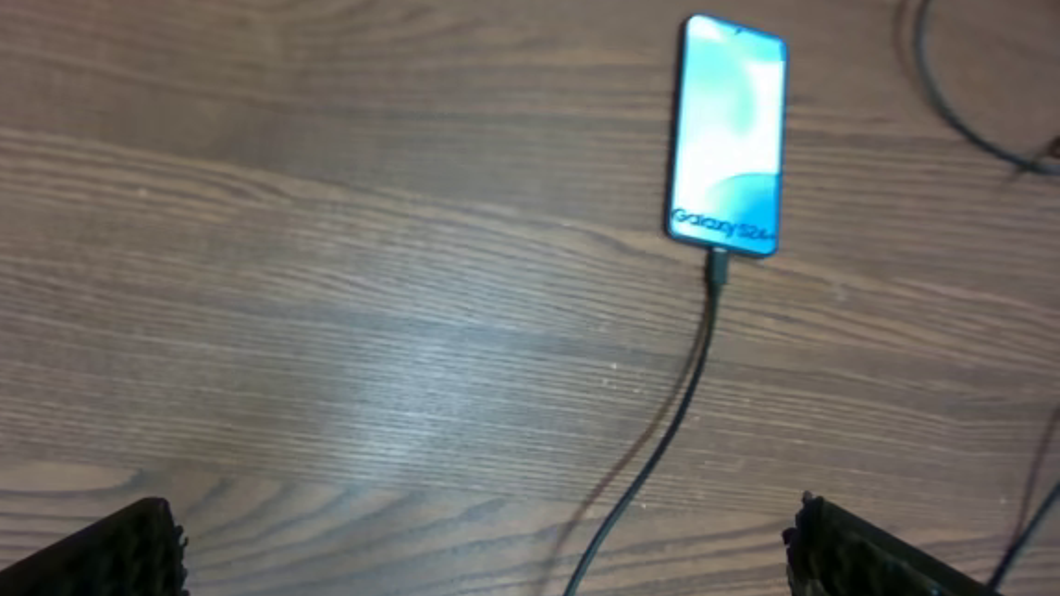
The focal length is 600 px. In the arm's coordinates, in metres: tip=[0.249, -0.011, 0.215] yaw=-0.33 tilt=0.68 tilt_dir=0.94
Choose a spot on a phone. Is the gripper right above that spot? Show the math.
Phone: at (729, 119)
Going straight down, the gripper lands at: (367, 463)
Offset right in the image ≈ 0.223 m
Offset up in the image ≈ 0.216 m
Image right, in the arm's axes = (cos(yaw), sin(yaw)) = (cos(-0.33), sin(-0.33)) = (0.946, -0.324)
Image up, in the arm's axes = (-sin(yaw), cos(yaw)) = (0.324, 0.946)
Move = offset right × image right + offset up × image up = 0.223 × (0.946, -0.324) + 0.216 × (0.324, 0.946) = (0.281, 0.132) m
New position = tip + move = (0.249, -0.011) + (0.281, 0.132) = (0.530, 0.121) m
Distance to move = √(0.281² + 0.132²) = 0.310 m
Lined up (within 0.02 m)? 0.310 ≥ 0.02, so no
